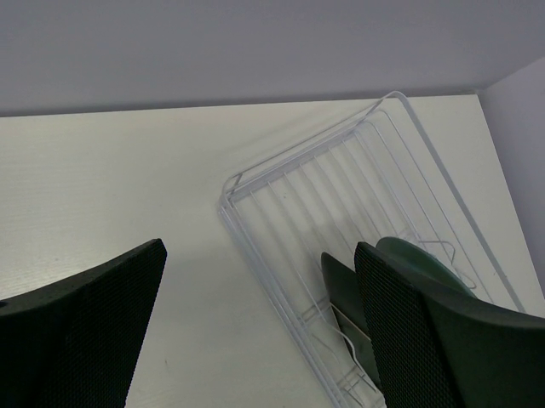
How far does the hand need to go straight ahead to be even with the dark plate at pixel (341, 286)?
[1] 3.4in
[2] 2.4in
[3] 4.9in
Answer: 1
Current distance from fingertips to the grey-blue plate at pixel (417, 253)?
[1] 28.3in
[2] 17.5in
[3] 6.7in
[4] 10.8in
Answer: 4
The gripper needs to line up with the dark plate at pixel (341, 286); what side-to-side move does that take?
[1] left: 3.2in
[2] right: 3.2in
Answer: 2
